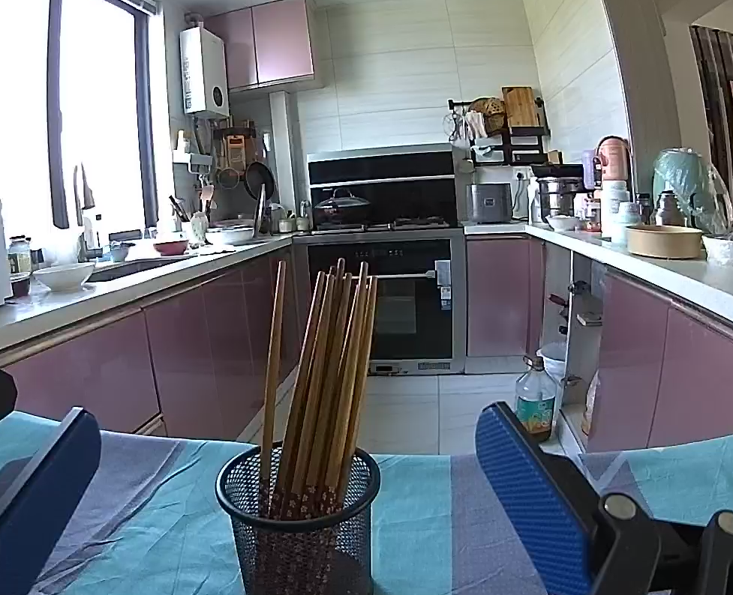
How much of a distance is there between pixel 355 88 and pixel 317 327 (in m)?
2.84

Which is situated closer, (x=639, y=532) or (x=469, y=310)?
(x=639, y=532)

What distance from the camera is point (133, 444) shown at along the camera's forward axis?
41.7cm

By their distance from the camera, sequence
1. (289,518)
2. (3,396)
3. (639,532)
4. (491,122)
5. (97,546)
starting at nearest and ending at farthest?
(639,532) < (3,396) < (289,518) < (97,546) < (491,122)

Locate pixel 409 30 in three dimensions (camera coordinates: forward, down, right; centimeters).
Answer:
(266.1, -173.3, 34.7)

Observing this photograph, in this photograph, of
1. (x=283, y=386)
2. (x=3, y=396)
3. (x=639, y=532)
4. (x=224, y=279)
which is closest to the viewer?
(x=639, y=532)

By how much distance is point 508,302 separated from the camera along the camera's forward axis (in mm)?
2383

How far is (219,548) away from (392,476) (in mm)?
161

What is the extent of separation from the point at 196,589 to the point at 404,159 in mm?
2694

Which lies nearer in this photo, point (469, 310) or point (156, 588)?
point (156, 588)

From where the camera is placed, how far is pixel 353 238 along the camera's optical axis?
7.888 ft

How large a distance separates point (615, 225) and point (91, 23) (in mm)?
2427

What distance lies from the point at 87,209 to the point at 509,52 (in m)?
2.66

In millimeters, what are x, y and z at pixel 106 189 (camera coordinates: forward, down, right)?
(1928, -528, -1237)

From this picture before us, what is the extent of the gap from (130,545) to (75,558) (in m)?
0.05

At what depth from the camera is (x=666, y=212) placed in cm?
115.1

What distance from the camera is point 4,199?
1248mm

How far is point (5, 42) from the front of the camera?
1132 mm

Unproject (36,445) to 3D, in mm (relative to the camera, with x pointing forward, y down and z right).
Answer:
(398, 173, -359)

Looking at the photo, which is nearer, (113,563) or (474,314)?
(113,563)

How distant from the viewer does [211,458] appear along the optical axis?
16.00 inches

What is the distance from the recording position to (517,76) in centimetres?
266.0

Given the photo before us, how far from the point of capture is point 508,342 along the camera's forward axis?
2437 millimetres
